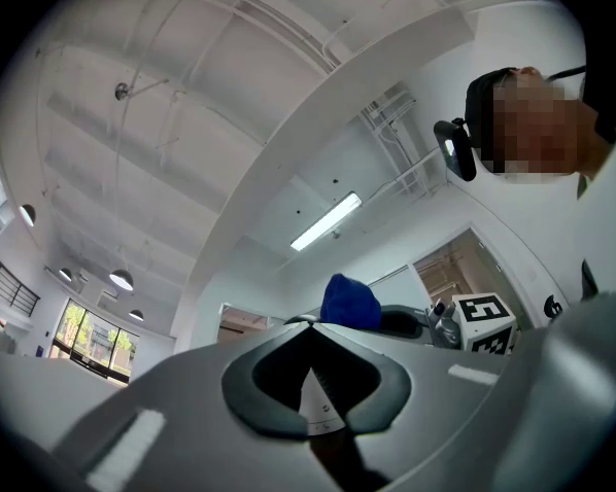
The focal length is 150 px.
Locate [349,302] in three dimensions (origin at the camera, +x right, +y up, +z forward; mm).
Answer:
(51, -69, 181)

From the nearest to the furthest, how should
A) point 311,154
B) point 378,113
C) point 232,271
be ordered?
point 311,154 → point 378,113 → point 232,271

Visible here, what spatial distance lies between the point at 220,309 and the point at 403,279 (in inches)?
113.45

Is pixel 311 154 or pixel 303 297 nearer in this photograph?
pixel 311 154

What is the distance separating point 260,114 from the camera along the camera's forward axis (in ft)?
5.306

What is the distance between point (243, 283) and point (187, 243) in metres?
1.554

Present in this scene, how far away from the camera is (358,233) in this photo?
117.20 inches

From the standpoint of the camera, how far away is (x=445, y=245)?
165.5cm

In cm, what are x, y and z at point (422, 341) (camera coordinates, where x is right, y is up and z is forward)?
(12.7, -10.6, 13.2)

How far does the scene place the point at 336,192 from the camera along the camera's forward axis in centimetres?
258.7

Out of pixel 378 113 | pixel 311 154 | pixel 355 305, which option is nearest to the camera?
pixel 355 305

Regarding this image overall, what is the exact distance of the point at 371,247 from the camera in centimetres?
262.2

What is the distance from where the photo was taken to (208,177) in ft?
7.011

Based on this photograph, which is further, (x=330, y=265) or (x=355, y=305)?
(x=330, y=265)

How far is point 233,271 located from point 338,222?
2249 millimetres

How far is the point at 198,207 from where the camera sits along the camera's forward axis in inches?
96.94

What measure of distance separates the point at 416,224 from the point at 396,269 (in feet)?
2.642

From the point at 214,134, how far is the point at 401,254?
319.6 centimetres

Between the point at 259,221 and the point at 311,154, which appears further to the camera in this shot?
the point at 259,221

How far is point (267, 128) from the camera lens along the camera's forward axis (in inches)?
69.29

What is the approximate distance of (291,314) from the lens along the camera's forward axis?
3.226 metres

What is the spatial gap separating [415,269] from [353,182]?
1661 millimetres

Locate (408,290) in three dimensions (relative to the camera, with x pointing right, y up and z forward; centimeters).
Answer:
(132.3, -58.8, 179.0)
